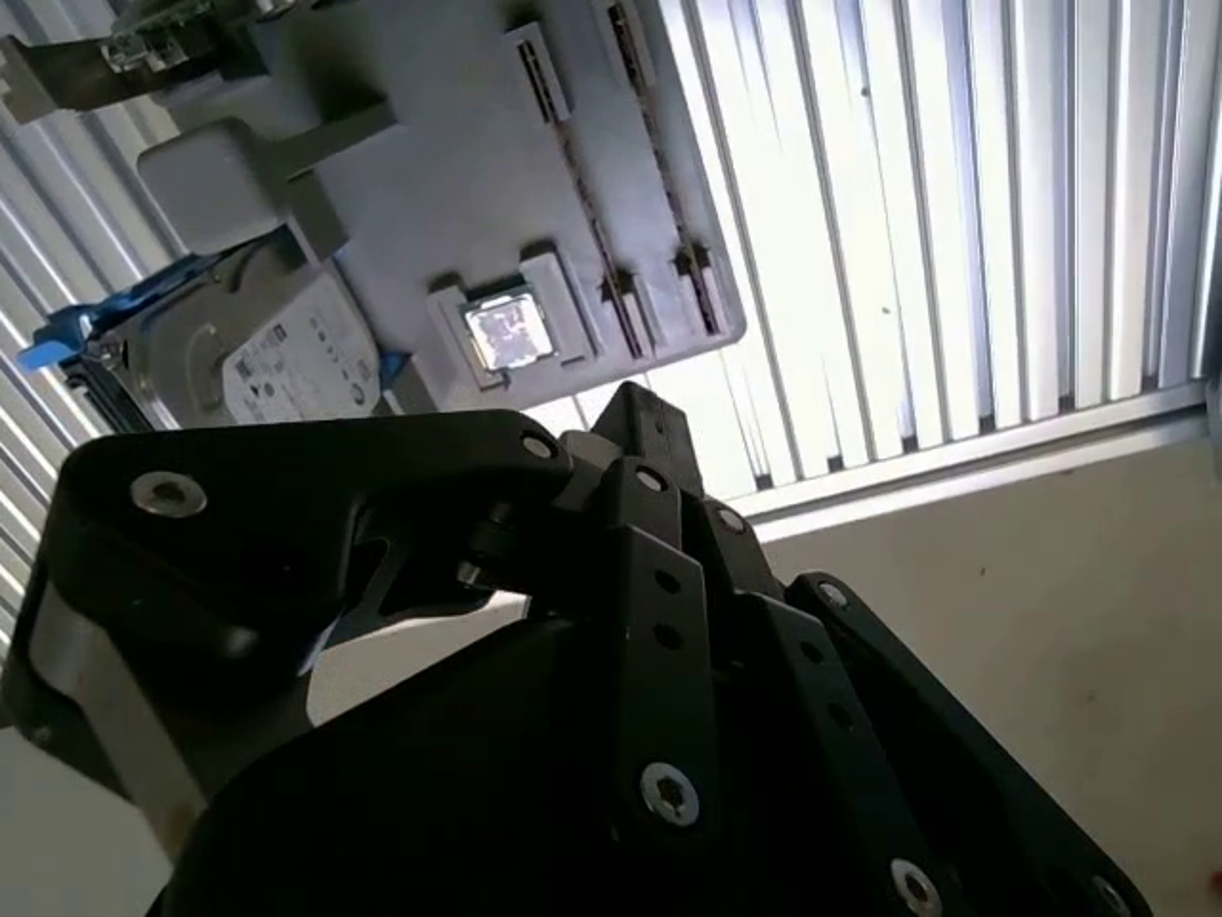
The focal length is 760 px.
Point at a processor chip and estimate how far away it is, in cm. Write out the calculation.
Location: (510, 339)
Edges: (473, 344), (542, 319)
Apparent size = sqrt((542 - 473)^2 + (344 - 319)^2) = 73 px
Physical size: about 3.5 cm
Depth = focal length * physical size / apparent size = 760 * 3.5 / 73 = 36.4 cm
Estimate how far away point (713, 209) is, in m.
0.331
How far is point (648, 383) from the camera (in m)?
0.386
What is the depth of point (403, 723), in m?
0.067
